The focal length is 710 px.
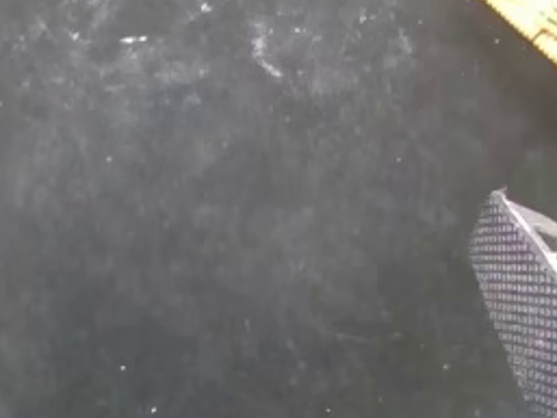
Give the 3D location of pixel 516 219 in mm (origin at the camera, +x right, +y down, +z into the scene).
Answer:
(39, 2, 126)

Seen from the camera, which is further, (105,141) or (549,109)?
(549,109)

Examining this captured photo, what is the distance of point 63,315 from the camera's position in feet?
0.83

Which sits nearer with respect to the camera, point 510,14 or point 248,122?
point 248,122

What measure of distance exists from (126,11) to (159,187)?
0.09 meters

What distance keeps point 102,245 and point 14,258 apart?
3.5 cm

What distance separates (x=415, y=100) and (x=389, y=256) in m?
0.07

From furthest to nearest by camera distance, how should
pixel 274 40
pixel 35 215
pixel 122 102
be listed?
pixel 274 40 > pixel 122 102 > pixel 35 215

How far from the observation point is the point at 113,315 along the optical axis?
0.26 meters

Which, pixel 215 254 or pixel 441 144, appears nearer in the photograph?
pixel 215 254

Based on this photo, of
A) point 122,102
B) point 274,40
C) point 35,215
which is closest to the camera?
point 35,215

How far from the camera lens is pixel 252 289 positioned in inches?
10.51

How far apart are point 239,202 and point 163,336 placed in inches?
2.44

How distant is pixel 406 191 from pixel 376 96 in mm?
45

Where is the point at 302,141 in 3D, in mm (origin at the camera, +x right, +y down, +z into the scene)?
(9, -27, 296)

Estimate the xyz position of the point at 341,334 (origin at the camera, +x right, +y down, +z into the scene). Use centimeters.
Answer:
(2.2, 4.6, 26.4)

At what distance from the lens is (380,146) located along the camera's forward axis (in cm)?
30.0

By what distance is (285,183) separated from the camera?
0.29 m

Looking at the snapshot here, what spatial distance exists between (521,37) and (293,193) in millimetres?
129

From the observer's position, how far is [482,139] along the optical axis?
0.31 metres

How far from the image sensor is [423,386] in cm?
26.0

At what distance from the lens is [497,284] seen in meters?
0.13

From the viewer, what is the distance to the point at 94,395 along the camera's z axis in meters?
0.24
